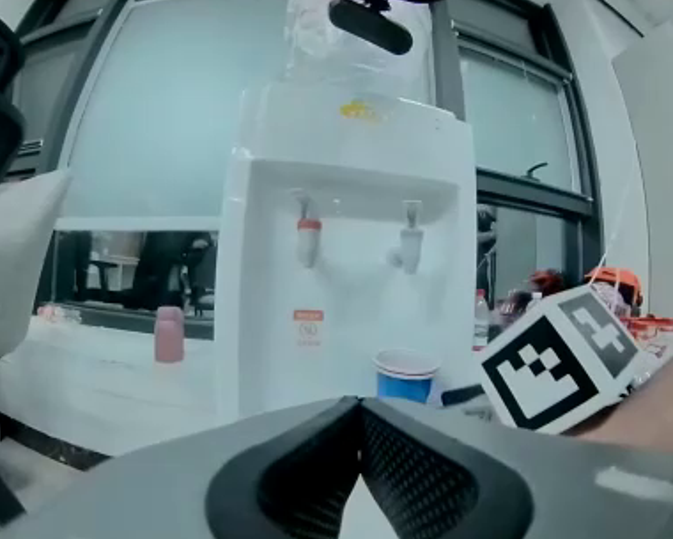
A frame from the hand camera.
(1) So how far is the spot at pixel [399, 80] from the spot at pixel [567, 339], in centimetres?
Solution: 44.7
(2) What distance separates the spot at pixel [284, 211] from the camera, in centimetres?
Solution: 29.9
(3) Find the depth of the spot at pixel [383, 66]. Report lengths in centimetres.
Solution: 36.0
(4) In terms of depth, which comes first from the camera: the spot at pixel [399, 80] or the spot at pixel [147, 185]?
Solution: spot at pixel [399, 80]
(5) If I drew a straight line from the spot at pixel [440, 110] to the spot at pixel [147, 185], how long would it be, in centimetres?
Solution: 105.3
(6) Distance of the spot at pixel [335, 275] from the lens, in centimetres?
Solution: 30.9
